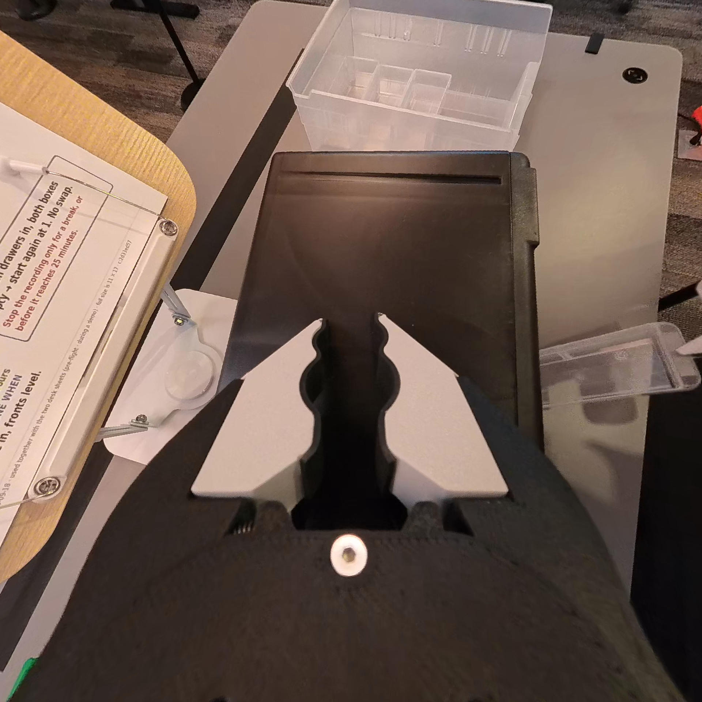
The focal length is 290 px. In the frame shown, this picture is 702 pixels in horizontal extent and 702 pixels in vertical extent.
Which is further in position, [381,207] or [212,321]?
[212,321]

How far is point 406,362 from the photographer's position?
0.332 ft

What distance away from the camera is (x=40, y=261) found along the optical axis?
19.5 centimetres

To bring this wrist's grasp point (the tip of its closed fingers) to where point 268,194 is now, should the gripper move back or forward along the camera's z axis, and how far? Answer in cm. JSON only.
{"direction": "forward", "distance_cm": 3.1}

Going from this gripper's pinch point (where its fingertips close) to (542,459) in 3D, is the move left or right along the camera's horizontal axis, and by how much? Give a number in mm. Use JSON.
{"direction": "right", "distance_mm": 45}

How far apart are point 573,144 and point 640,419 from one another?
0.394 meters

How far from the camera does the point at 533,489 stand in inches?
2.48

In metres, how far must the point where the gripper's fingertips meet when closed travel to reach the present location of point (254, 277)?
0.062

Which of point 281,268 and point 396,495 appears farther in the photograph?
point 281,268

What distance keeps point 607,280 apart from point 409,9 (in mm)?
463

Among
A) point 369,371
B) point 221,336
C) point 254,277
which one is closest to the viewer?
point 369,371

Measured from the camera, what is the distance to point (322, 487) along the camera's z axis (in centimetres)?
13.3

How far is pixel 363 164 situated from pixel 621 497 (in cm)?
40.5

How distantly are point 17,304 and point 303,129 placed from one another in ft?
1.523

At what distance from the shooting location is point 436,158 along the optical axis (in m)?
0.179

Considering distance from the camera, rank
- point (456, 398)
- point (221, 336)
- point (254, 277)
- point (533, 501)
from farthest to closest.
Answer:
point (221, 336)
point (254, 277)
point (456, 398)
point (533, 501)

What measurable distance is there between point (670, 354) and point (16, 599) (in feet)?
2.247

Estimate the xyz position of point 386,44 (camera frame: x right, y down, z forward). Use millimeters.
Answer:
(55, -472, 454)

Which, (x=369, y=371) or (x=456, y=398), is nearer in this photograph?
(x=456, y=398)

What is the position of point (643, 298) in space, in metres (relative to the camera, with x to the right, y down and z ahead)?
(0.360, -0.065, 0.363)

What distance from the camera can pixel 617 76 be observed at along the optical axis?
1.511ft

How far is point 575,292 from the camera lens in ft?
1.220

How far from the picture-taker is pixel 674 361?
0.231 metres

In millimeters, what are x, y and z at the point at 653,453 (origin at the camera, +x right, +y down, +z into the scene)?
(328, 112, 319)

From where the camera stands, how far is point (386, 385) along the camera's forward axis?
4.10 inches

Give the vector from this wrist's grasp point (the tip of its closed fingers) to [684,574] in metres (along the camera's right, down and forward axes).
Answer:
(0.325, 0.233, 0.135)

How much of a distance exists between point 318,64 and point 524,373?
0.501 metres
